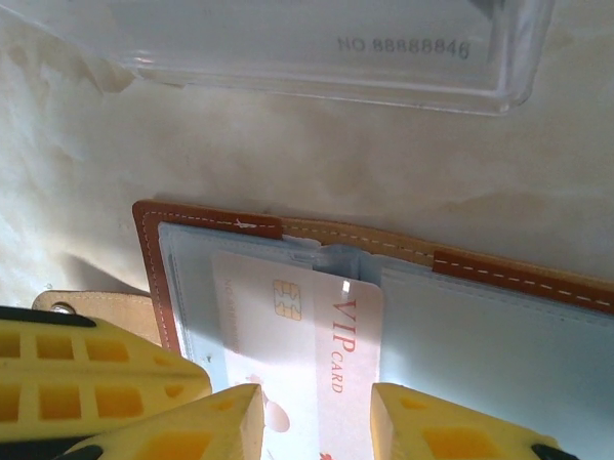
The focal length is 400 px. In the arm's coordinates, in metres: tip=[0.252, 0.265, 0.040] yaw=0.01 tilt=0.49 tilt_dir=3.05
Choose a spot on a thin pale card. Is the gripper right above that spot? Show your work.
Thin pale card: pixel (301, 328)
Spot straight below the gripper: (351, 354)
Offset right in the picture: about -0.015 m
Offset up in the picture: about 0.005 m
Picture right, in the arm's axes = (cos(yaw), sin(yaw)) = (cos(0.01), sin(0.01)) = (1.000, 0.010)
Picture up, in the arm's axes = (-sin(yaw), cos(yaw)) = (-0.010, 1.000)
Move = offset right * picture right + offset up * picture up = -0.015 * (1.000, 0.010) + 0.005 * (-0.010, 1.000) = (-0.015, 0.005) m
Target = tip + move = (0.252, 0.265) + (-0.015, 0.005) = (0.237, 0.270) m
Distance to move = sqrt((-0.015)^2 + 0.005^2) = 0.016 m
Lined up (within 0.02 m)? 0.016 < 0.02, so yes
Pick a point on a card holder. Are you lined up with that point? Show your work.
Card holder: pixel (532, 345)
Spot straight below the gripper: (351, 354)
Offset right in the picture: about 0.041 m
Offset up in the picture: about 0.014 m
Picture right, in the arm's axes = (cos(yaw), sin(yaw)) = (cos(0.01), sin(0.01)) = (1.000, 0.010)
Picture up, in the arm's axes = (-sin(yaw), cos(yaw)) = (-0.010, 1.000)
Move = offset right * picture right + offset up * picture up = 0.041 * (1.000, 0.010) + 0.014 * (-0.010, 1.000) = (0.041, 0.014) m
Target = tip + move = (0.252, 0.265) + (0.041, 0.014) = (0.293, 0.279) m
Distance to move = sqrt(0.041^2 + 0.014^2) = 0.043 m
Lined up (within 0.02 m)? 0.043 >= 0.02, so no
